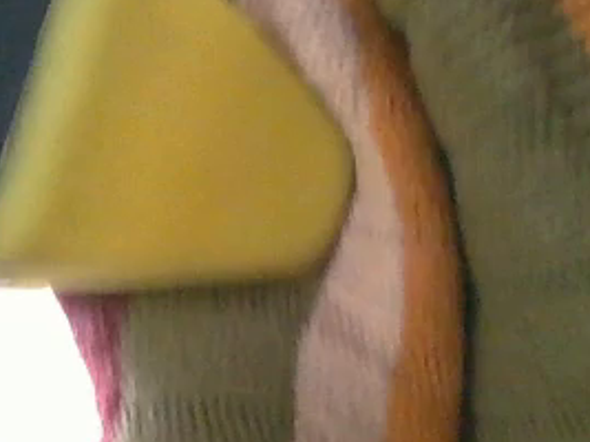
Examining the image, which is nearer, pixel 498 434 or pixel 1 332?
pixel 498 434

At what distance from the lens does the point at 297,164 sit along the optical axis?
8.6 cm

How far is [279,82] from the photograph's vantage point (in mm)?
86

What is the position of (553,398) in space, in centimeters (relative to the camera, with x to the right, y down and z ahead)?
(2.4, 1.7, 8.1)

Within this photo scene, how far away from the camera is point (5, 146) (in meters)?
0.072

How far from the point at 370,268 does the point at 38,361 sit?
0.376ft

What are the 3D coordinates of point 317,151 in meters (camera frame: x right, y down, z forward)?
(0.002, -0.007, 0.087)

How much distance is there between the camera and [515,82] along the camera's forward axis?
0.269 feet

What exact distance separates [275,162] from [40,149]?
2.3 cm

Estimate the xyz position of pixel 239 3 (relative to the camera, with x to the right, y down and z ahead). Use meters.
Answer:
(-0.006, -0.023, 0.094)

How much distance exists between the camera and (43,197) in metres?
0.073

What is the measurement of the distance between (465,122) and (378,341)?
23 millimetres

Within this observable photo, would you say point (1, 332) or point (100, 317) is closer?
point (100, 317)

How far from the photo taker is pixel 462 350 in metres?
0.089

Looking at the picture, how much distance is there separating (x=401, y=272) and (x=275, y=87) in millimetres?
22

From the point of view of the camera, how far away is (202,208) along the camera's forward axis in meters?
0.081

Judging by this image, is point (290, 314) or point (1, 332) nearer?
point (290, 314)

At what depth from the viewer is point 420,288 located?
86 mm

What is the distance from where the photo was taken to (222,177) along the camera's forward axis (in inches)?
3.23
